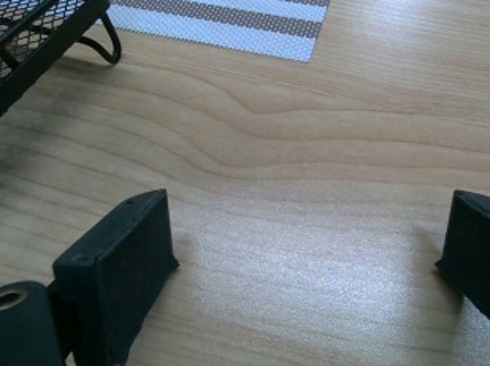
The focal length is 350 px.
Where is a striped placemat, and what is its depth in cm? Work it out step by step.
Location: (262, 27)
Edge pixels: (133, 30), (317, 30)
Size in pixels = 317 - 133 = 184 px
Actual size ≈ 8.0 cm
Depth = focal length × actual size / size in pixels = 350 × 8.0 / 184 = 15.2 cm
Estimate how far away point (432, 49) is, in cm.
14.4
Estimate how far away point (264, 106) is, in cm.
12.9
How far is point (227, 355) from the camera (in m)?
0.089
